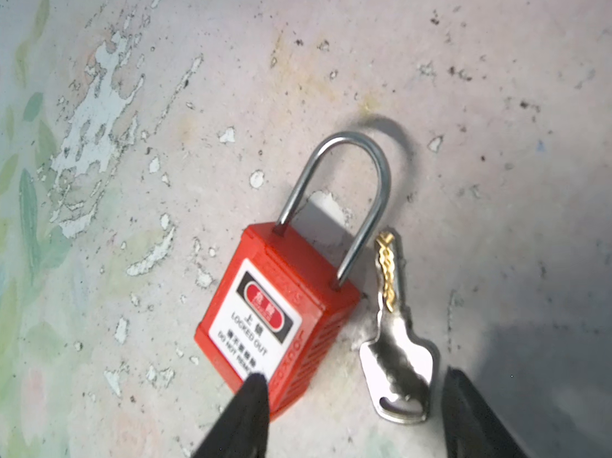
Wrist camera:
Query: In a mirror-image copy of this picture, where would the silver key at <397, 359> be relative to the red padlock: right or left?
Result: Left.
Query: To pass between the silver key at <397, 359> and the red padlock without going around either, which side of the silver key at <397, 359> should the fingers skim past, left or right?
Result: Left.
